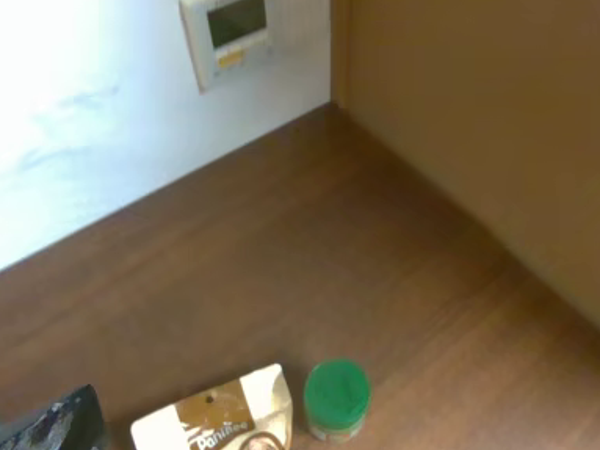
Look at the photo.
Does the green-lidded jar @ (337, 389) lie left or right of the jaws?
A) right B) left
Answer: B
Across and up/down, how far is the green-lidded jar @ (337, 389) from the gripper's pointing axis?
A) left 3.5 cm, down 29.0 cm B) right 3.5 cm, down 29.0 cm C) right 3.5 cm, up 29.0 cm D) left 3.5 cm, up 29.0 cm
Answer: A
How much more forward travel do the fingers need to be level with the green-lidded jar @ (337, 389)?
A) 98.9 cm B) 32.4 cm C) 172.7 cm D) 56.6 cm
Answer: B
